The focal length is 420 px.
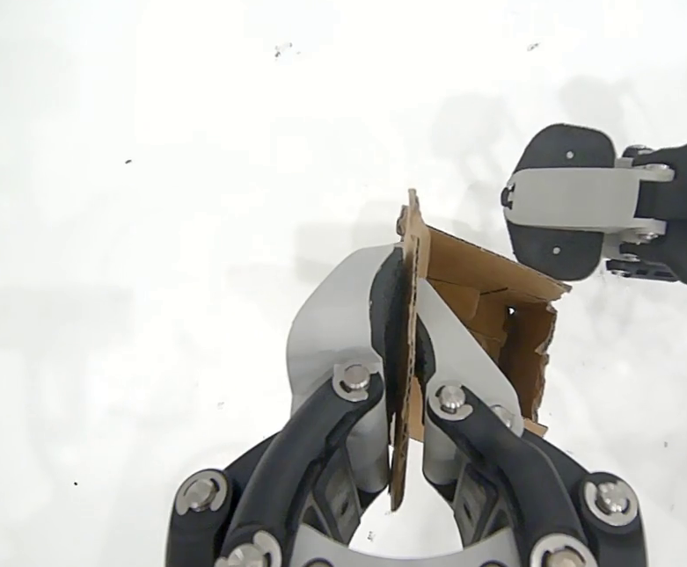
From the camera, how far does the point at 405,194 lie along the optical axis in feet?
0.882

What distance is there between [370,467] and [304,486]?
22 mm

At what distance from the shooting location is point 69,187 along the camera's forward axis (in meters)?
0.251

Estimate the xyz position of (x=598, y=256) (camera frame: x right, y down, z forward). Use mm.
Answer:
(96, -10, 148)

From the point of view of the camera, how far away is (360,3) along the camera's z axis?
27.3cm

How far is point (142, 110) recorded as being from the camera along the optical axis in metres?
0.258

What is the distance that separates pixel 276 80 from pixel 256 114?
1.01 inches

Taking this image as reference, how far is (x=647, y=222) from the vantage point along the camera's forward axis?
12.0cm

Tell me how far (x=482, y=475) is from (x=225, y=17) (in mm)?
293

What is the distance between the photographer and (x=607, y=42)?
28.7 cm

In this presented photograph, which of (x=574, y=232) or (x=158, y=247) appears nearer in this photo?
(x=574, y=232)

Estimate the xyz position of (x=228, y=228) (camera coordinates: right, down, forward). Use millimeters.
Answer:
(-67, -32, 258)

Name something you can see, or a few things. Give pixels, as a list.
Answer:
- brown corrugated cardboard carton (486, 269)

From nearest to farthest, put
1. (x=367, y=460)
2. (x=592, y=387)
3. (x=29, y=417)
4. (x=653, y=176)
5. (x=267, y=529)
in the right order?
(x=267, y=529) → (x=367, y=460) → (x=653, y=176) → (x=29, y=417) → (x=592, y=387)

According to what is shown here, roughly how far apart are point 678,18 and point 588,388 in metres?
0.303

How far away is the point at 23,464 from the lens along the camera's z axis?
0.801ft

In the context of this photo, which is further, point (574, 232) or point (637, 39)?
point (637, 39)

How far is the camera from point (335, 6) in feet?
0.892
